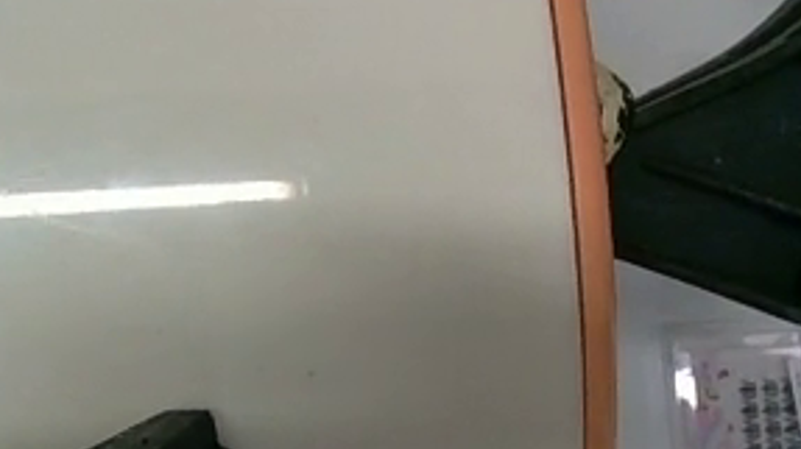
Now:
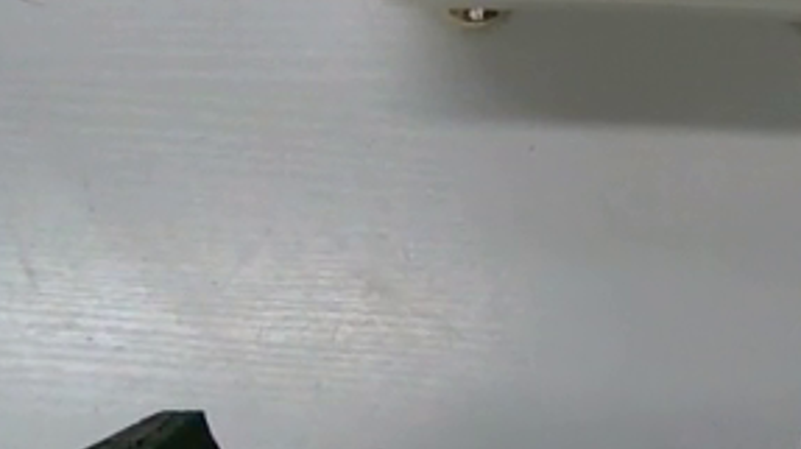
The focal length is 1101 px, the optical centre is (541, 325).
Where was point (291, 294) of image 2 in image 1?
out of view
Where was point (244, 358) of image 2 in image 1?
out of view
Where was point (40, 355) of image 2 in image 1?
out of view
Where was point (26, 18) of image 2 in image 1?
out of view
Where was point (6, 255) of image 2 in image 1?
out of view
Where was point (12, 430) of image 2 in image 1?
out of view
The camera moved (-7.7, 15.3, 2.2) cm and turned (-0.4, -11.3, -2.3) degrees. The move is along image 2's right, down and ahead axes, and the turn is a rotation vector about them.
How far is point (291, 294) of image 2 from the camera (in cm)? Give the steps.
Same point in image 1: out of view, so can't triangulate
Estimated depth: about 35.8 cm
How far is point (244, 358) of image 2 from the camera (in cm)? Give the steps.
Same point in image 1: out of view, so can't triangulate
Estimated depth: about 35.6 cm
